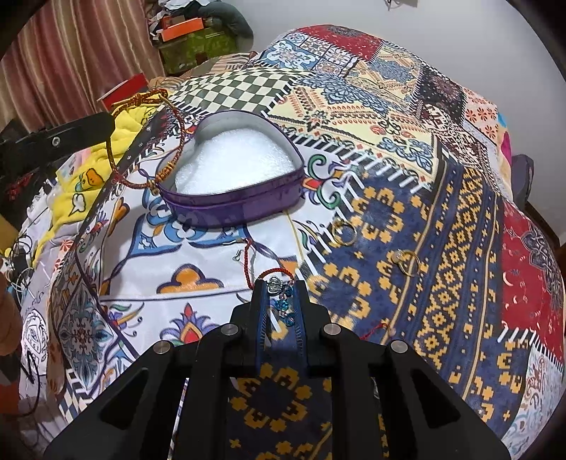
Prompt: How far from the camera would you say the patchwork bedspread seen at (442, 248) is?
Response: The patchwork bedspread seen at (442, 248) sits about 13.4 cm away.

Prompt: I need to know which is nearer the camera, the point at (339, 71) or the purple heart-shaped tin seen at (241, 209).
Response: It looks like the purple heart-shaped tin seen at (241, 209) is nearer.

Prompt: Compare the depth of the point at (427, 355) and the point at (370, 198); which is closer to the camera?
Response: The point at (427, 355) is nearer the lens.

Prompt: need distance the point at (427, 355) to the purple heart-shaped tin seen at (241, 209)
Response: The distance is about 15.5 cm.

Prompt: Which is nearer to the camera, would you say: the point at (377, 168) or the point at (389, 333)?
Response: Pretty sure it's the point at (389, 333).

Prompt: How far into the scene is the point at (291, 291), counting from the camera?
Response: I'd estimate 12.5 cm.

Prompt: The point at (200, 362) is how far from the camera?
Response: Depth: 5.9 cm.

